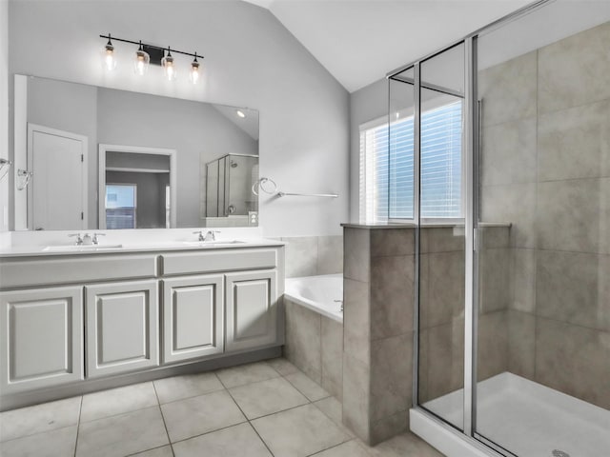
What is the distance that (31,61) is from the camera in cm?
248

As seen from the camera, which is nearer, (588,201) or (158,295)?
(588,201)

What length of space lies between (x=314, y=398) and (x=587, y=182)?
1707mm

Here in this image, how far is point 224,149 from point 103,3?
1.30 m

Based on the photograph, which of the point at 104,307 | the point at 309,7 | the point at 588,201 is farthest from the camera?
the point at 309,7

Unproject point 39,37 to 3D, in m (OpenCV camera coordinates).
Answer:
(-1.76, -1.27, 2.49)

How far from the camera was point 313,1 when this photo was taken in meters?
3.03

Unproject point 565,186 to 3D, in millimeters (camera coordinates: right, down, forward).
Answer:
(981, -160, 1412)

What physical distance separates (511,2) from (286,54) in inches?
73.0

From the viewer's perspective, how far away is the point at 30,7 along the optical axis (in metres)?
2.46

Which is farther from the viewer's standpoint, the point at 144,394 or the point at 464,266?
the point at 144,394

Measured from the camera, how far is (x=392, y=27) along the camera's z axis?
2852mm

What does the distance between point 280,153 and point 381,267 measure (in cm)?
198

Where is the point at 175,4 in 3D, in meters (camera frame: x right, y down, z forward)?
(-0.99, -1.73, 2.89)

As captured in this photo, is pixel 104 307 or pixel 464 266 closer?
pixel 464 266

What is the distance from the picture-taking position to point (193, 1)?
296cm

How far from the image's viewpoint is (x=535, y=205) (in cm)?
146

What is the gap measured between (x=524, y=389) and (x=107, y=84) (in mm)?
3102

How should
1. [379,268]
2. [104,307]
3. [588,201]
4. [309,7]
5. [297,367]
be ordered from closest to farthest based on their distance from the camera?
1. [588,201]
2. [379,268]
3. [104,307]
4. [297,367]
5. [309,7]

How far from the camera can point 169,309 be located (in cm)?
237

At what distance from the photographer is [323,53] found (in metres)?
3.50

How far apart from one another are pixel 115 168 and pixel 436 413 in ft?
8.37

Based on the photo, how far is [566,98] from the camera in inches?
55.2
